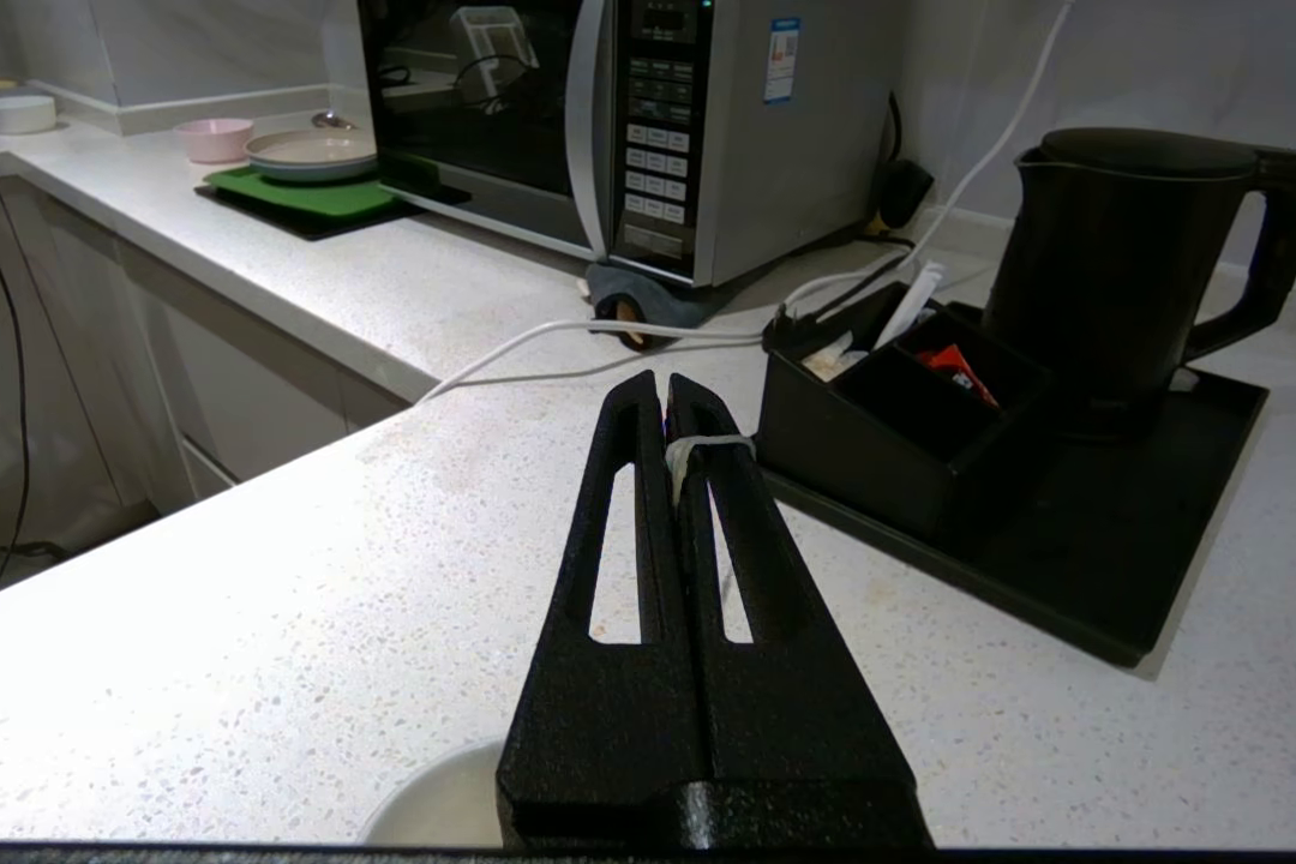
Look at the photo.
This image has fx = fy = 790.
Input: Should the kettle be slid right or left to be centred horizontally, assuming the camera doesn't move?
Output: left
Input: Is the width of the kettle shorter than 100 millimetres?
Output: nope
